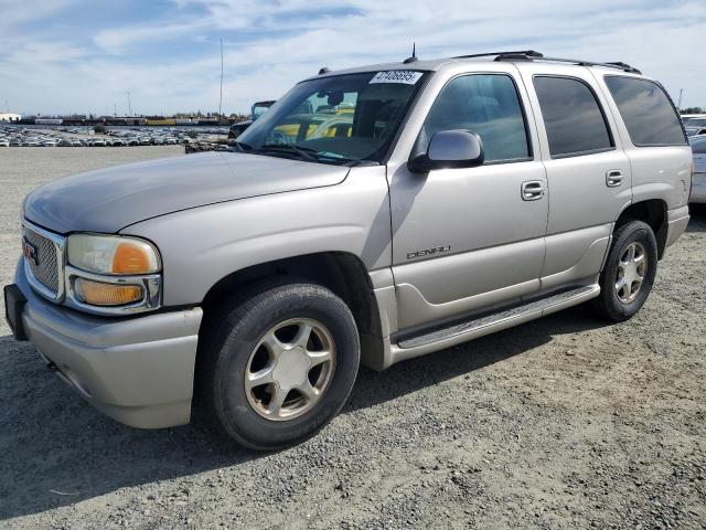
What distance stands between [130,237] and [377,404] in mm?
1723

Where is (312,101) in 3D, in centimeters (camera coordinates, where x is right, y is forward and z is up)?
(-26, 399, 107)

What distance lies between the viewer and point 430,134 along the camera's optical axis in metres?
3.35

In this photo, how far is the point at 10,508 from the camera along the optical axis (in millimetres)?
2545

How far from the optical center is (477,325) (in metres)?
3.63

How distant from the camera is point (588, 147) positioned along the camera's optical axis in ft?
13.9

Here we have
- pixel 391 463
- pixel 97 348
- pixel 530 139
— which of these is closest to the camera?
pixel 97 348

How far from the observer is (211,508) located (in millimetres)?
2572

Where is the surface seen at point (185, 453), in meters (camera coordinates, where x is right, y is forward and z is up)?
(-0.82, 2.99, -0.92)

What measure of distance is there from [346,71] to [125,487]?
2807mm

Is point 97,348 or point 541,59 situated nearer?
point 97,348

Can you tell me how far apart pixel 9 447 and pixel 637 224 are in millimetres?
4404

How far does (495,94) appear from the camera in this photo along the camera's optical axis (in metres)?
3.75

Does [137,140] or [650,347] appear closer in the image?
[650,347]

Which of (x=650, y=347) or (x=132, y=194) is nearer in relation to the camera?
(x=132, y=194)

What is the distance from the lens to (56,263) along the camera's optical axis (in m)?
2.71

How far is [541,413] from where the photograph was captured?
3.39 metres

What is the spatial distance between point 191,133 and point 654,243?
164 ft

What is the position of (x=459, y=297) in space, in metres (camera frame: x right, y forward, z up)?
(0.62, 3.54, -0.19)

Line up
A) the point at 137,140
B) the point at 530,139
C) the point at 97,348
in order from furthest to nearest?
the point at 137,140 → the point at 530,139 → the point at 97,348

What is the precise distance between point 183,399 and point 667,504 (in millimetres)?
2124

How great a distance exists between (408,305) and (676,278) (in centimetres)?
416

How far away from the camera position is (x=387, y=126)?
334cm
